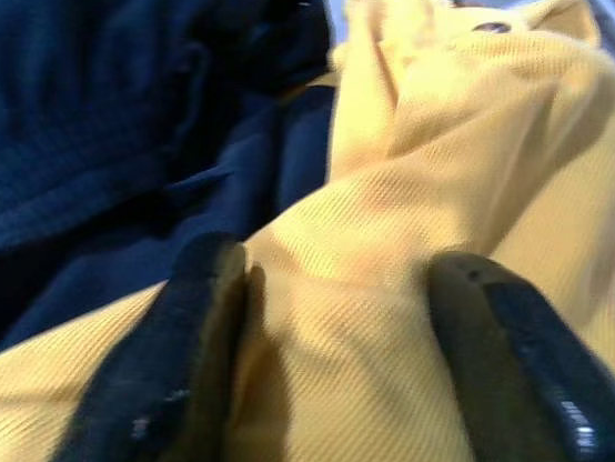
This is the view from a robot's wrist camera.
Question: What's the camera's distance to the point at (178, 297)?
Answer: 0.073 m

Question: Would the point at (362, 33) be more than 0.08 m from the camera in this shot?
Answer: Yes

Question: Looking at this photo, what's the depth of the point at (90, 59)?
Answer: 0.130 m

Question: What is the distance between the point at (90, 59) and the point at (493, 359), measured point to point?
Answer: 0.130 m

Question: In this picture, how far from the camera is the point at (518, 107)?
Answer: 0.121 m

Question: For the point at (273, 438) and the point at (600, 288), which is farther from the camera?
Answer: The point at (600, 288)

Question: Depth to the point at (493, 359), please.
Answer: 0.069 m

